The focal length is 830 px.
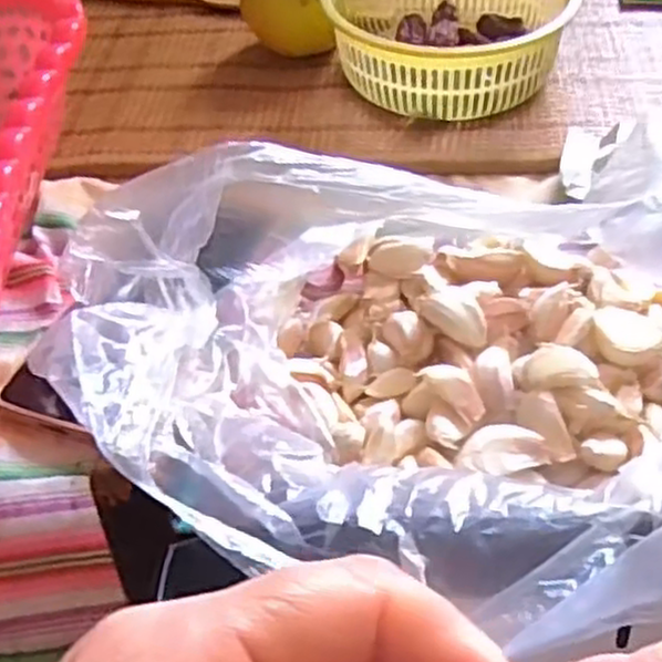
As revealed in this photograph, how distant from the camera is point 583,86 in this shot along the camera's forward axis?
51.3 centimetres

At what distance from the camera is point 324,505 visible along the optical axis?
0.24m

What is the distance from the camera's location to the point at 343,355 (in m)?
0.37

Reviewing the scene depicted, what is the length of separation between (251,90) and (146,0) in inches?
6.28

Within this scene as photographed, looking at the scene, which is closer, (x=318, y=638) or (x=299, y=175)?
(x=318, y=638)

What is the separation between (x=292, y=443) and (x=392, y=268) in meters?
0.12

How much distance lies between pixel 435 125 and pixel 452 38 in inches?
3.00

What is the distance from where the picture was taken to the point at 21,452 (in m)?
0.37

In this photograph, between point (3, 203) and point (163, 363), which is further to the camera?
point (3, 203)

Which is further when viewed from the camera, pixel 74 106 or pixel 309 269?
pixel 74 106

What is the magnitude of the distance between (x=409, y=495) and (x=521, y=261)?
17.1 centimetres

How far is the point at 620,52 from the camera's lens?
0.54m

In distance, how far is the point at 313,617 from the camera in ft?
0.46

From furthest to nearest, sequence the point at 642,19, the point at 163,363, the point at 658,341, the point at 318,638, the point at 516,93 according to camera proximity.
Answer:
the point at 642,19 > the point at 516,93 > the point at 658,341 > the point at 163,363 > the point at 318,638

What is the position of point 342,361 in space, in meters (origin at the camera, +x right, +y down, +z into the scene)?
(0.005, 0.013, 0.365)

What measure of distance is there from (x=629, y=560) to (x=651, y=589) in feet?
0.04

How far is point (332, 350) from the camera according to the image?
0.37m

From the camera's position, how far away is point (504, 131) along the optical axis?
489 mm

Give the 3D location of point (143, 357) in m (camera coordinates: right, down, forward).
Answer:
(-0.061, 0.009, 0.271)

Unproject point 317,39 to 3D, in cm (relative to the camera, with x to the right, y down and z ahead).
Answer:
(-0.8, -18.6, 53.2)

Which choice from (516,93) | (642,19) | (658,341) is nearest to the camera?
(658,341)

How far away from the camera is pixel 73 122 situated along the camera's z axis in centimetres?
52.3

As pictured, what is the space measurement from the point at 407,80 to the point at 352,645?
1.346ft
